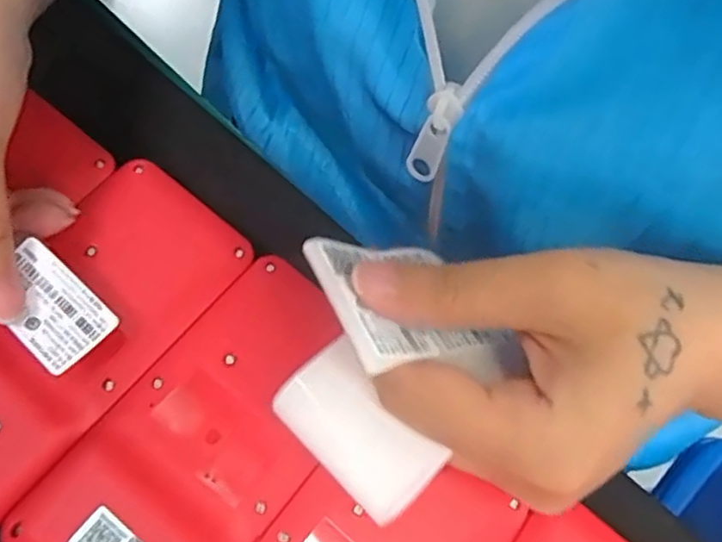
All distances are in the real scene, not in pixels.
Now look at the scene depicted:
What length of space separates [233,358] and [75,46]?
151mm

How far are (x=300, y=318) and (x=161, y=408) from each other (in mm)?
54

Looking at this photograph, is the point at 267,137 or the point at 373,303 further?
the point at 267,137

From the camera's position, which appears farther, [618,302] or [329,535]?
[329,535]

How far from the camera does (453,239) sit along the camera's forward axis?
0.23 metres

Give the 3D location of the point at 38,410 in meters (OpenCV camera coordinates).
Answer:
(-0.101, 0.043, 0.206)

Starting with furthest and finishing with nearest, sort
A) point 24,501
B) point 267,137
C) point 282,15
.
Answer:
point 267,137
point 282,15
point 24,501

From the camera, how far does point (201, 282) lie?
9.16 inches

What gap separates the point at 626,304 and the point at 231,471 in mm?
127

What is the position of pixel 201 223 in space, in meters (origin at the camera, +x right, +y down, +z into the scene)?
(-0.059, -0.018, 0.241)

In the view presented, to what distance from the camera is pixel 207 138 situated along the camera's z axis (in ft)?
0.90

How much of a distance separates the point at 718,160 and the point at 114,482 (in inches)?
7.60

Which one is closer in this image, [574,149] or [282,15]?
[574,149]

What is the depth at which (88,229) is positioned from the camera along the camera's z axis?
0.760 feet

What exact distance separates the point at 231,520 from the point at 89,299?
8.1cm

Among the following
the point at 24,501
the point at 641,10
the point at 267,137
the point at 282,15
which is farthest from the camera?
the point at 267,137

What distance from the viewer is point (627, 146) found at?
178mm

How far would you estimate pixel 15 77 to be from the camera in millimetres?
197

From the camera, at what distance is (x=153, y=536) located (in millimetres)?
197

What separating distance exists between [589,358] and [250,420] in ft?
0.36

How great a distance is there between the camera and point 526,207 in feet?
0.66

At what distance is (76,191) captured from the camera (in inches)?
9.37

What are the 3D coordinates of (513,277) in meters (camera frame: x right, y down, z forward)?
(0.039, 0.001, 0.172)
